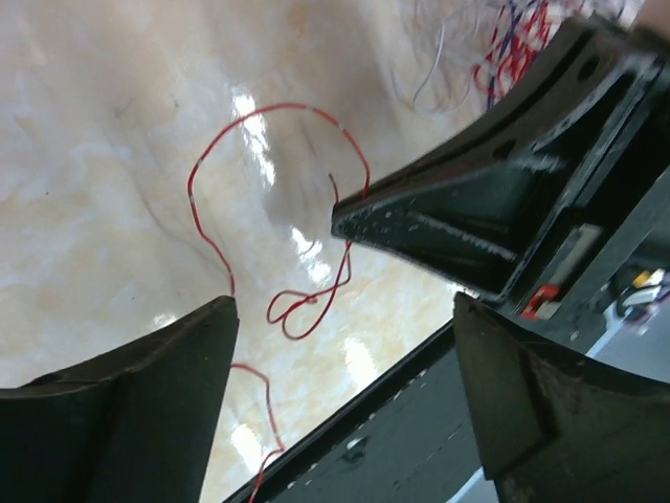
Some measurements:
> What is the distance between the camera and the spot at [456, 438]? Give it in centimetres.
30.7 cm
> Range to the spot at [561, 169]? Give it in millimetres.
137 mm
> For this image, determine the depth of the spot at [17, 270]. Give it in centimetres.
15.7 cm
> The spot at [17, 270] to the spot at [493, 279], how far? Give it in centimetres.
19.2 cm
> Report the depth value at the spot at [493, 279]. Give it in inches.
6.9 in
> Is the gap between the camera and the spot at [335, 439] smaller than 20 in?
yes
